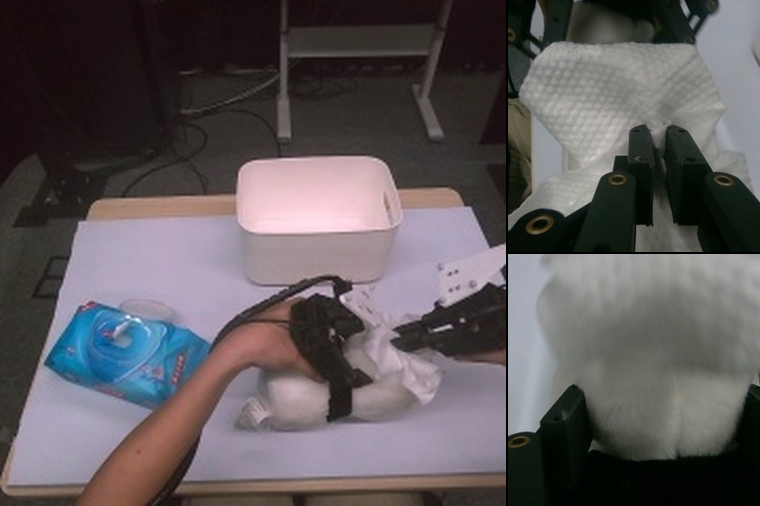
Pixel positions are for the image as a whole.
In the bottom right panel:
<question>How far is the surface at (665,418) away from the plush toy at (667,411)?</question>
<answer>around 0.2 cm</answer>
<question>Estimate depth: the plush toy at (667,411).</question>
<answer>around 7.9 cm</answer>
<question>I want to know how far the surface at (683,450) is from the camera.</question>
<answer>around 8.4 cm</answer>
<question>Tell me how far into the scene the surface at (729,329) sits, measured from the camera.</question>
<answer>around 7.5 cm</answer>
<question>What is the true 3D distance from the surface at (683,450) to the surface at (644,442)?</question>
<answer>around 1.5 cm</answer>
